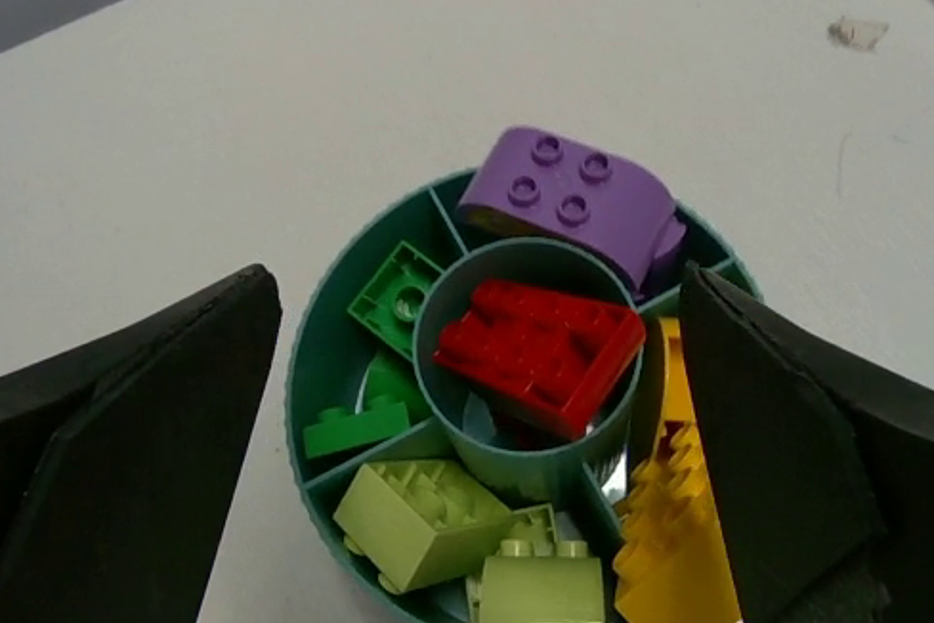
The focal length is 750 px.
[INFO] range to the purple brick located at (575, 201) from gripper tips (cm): 7.5
